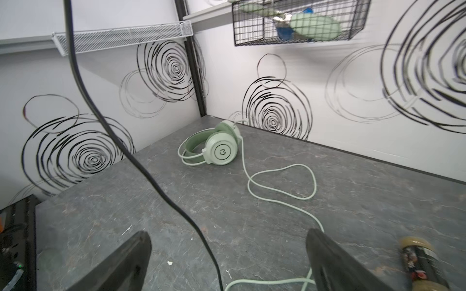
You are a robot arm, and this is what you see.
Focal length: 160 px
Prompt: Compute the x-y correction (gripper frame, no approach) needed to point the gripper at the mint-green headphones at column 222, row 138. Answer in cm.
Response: Go 1.1 cm left and 11.6 cm down.

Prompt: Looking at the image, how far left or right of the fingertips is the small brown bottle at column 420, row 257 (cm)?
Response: From here, 28.9 cm right.

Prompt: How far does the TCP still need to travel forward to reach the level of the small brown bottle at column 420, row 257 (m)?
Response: 0.081 m more.

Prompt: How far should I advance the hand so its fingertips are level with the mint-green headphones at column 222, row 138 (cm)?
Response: About 37.6 cm.

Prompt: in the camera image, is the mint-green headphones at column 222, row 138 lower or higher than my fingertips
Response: In the camera image, the mint-green headphones at column 222, row 138 appears higher than the fingertips.

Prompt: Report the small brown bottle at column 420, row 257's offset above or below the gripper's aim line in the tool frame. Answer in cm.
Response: Shift 16.2 cm down.

